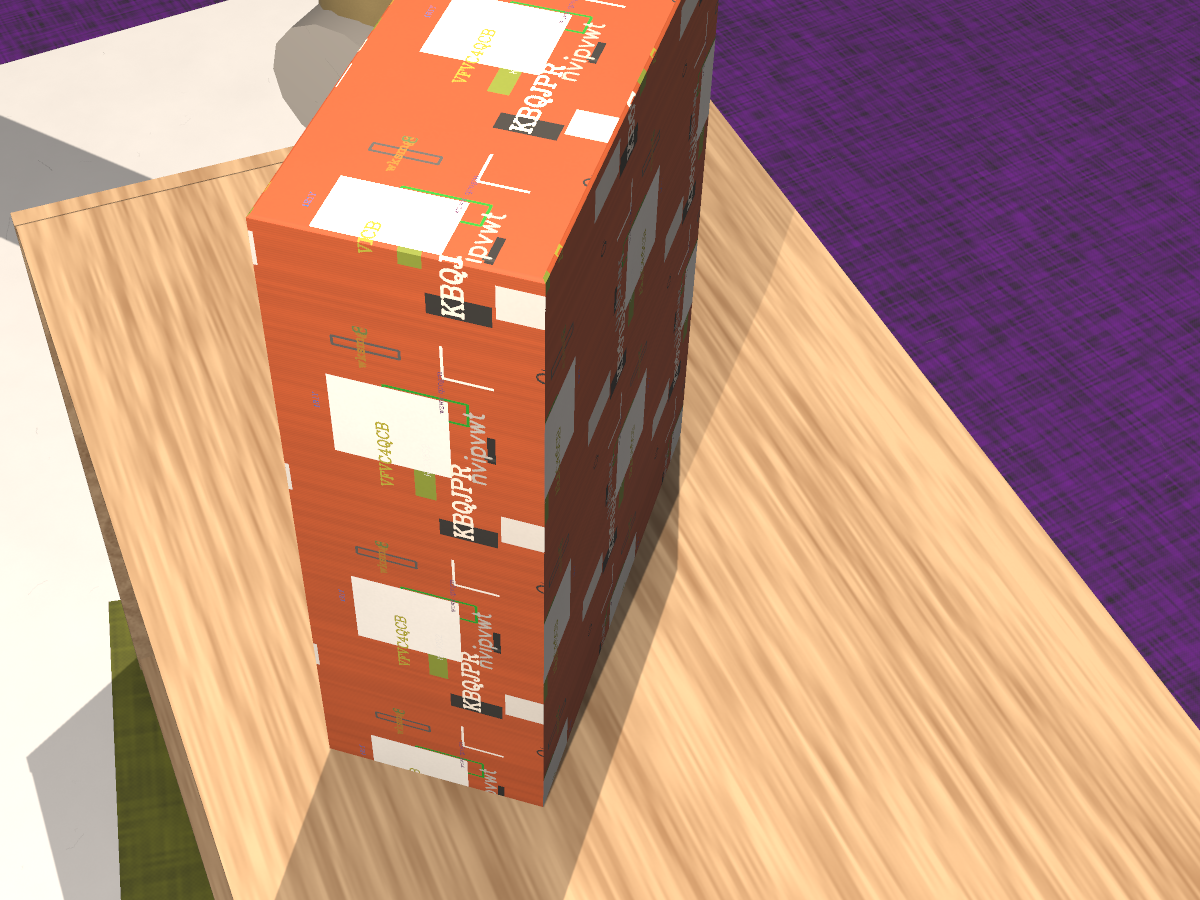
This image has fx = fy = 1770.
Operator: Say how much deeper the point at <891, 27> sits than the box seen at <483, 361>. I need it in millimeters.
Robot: 2056
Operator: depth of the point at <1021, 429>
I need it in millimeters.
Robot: 1928
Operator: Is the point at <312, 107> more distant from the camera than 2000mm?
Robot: no
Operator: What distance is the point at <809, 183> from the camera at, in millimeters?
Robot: 2205
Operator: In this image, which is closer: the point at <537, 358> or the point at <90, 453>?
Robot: point at <537, 358>
